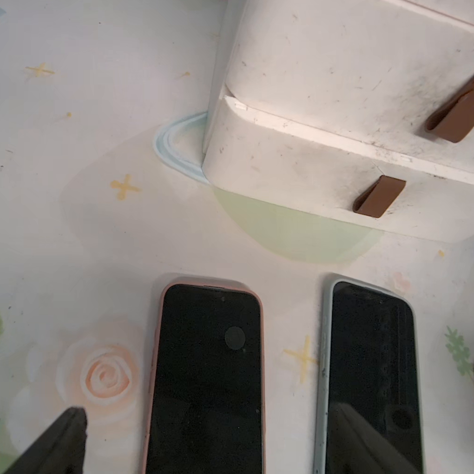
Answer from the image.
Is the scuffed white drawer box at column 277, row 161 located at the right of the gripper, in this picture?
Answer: Yep
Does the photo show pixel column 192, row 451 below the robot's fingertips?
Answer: Yep.
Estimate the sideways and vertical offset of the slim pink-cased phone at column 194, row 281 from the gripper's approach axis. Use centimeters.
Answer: In the tool frame, pointing the fingers straight at the slim pink-cased phone at column 194, row 281 calls for a shift of 0.9 centimeters left and 4.5 centimeters down.
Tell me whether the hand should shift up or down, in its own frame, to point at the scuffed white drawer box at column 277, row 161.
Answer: To aim directly at the scuffed white drawer box at column 277, row 161, the end effector must shift, in its own frame, up.
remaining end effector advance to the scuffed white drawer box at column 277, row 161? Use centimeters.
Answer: The scuffed white drawer box at column 277, row 161 is 16.7 centimeters ahead.
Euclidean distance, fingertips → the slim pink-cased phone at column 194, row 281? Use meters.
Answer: Approximately 0.136 meters.
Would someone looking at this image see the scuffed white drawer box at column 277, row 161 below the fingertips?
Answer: Nope.
